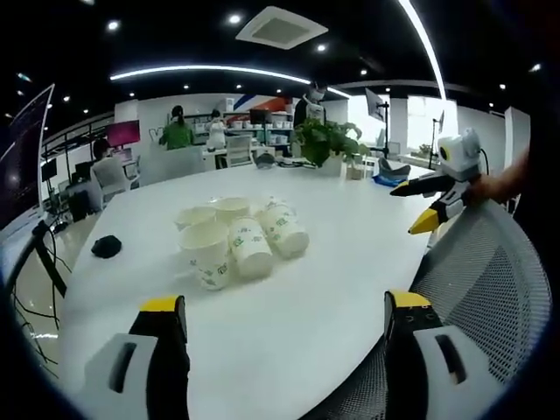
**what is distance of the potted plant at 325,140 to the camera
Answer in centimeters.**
80.0 cm.

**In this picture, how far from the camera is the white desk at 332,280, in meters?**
0.262 m.

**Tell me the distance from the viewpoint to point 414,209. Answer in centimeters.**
50.4 cm.

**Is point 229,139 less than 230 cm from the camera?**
Nope.

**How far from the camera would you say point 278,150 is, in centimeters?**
583.6 cm.

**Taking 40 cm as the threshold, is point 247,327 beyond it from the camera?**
Nope.

